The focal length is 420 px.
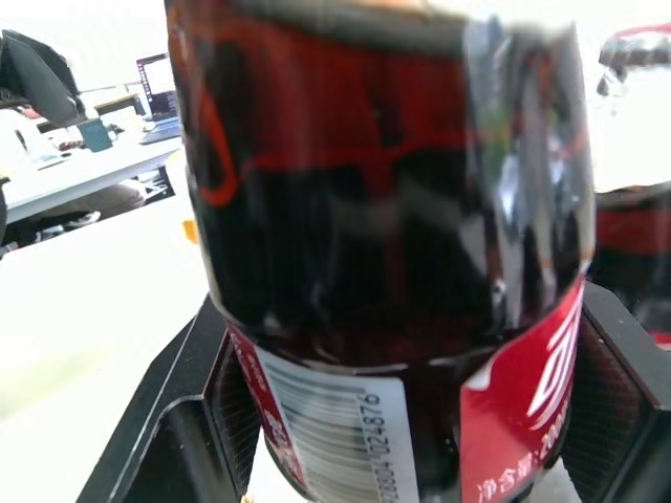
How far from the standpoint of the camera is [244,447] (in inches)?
2.63

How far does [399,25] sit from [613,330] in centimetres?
5.4

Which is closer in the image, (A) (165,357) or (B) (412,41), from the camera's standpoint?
(B) (412,41)

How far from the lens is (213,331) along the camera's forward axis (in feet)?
0.22

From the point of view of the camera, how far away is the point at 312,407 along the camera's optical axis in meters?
0.05

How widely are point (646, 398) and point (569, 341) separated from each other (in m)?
0.01

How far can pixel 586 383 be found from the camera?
6.4 centimetres

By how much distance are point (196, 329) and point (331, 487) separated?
3.2cm

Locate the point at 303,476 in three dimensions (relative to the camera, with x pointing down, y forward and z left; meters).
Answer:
(0.035, 0.064, 0.004)

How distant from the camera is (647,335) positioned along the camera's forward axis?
61 millimetres

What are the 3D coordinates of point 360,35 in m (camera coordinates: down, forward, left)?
(-0.021, 0.039, -0.003)

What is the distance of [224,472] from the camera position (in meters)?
0.06

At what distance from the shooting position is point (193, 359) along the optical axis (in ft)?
0.20

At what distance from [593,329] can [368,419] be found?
0.04 meters

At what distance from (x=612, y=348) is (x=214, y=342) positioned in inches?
2.34

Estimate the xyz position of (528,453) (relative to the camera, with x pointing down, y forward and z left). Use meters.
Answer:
(0.029, 0.059, -0.028)

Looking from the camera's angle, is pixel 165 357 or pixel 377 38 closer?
pixel 377 38

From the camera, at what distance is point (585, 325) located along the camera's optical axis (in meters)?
0.06

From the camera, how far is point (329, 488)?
0.06m
